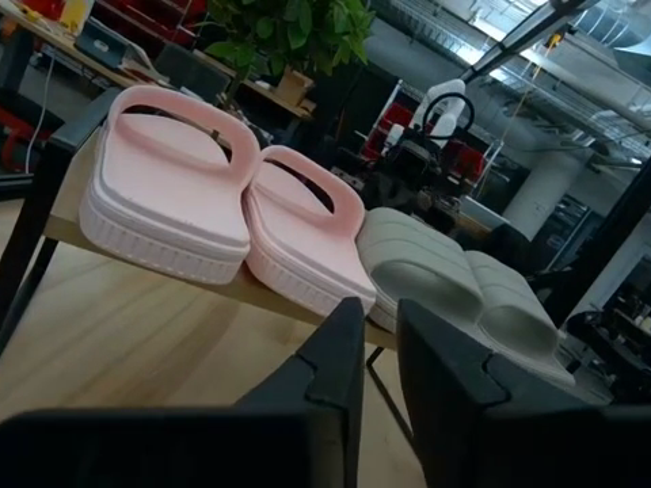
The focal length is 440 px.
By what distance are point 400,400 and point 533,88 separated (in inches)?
183.57

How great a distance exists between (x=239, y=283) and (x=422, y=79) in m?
4.678

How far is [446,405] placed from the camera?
69mm

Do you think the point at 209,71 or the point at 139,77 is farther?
the point at 209,71

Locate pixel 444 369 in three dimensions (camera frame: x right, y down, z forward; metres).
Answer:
(0.019, 0.020, 0.070)

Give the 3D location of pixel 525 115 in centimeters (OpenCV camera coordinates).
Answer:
(205.4, -131.5, 443.4)

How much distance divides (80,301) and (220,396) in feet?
0.505

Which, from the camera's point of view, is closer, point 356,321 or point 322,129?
point 356,321

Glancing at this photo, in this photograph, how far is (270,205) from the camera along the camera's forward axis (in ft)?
0.998

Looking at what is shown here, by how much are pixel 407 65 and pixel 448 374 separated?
15.953ft

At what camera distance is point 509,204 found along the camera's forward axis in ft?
15.064

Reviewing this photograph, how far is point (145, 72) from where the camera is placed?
7.429 ft

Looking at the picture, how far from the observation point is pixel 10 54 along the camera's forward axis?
2.489 meters

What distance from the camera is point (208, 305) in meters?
0.510

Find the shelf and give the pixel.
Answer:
(69, 190)

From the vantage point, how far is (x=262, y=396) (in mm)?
61

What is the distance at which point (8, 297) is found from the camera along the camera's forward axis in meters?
0.219

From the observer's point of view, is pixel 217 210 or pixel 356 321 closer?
pixel 356 321
